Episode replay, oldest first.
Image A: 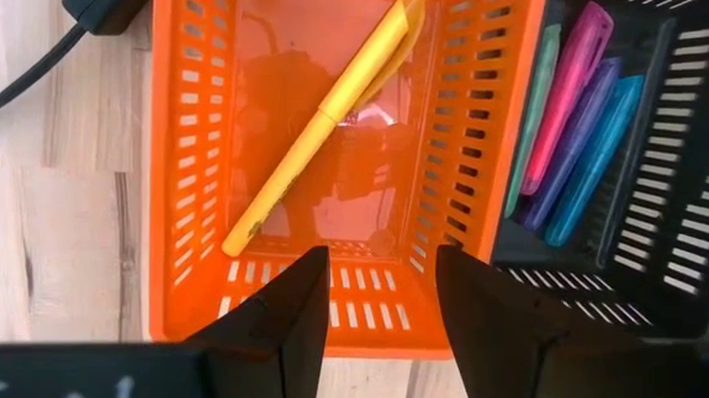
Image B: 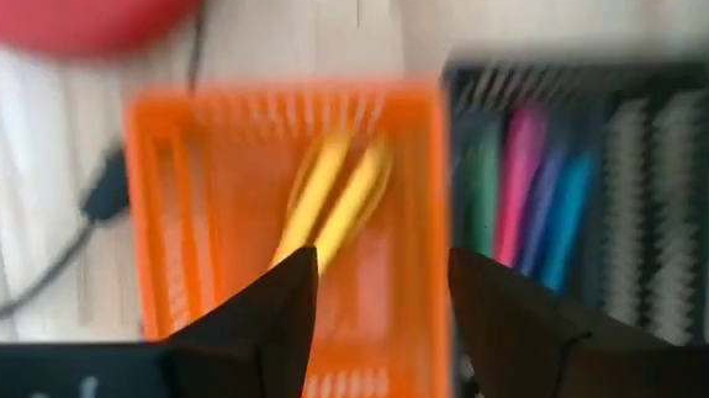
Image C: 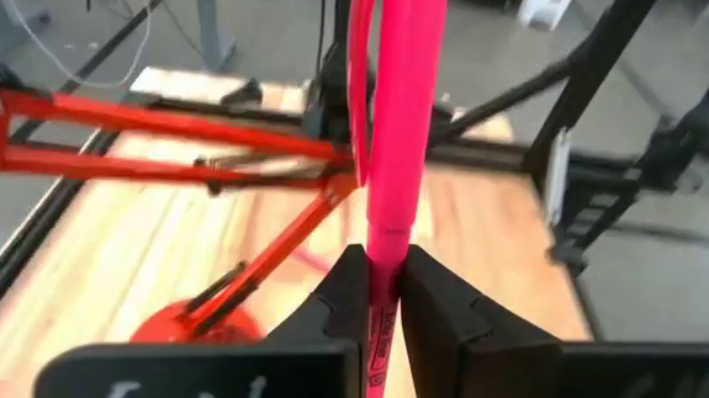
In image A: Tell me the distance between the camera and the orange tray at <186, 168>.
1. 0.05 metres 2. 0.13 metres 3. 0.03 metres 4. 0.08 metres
2

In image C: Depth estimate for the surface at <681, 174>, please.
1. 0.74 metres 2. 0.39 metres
1

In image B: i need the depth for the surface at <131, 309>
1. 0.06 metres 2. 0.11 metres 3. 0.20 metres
3

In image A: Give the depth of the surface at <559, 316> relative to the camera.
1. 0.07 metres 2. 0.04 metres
1

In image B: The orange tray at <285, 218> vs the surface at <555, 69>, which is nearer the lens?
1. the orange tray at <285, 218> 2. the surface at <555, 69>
2

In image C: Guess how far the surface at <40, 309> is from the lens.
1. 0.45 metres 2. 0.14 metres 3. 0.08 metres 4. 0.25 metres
1

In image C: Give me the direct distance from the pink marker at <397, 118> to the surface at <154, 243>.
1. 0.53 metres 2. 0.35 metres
1

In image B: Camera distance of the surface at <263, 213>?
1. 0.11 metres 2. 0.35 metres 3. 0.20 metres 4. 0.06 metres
3

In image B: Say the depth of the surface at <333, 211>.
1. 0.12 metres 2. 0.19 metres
2

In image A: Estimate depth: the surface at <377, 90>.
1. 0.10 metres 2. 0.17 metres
2

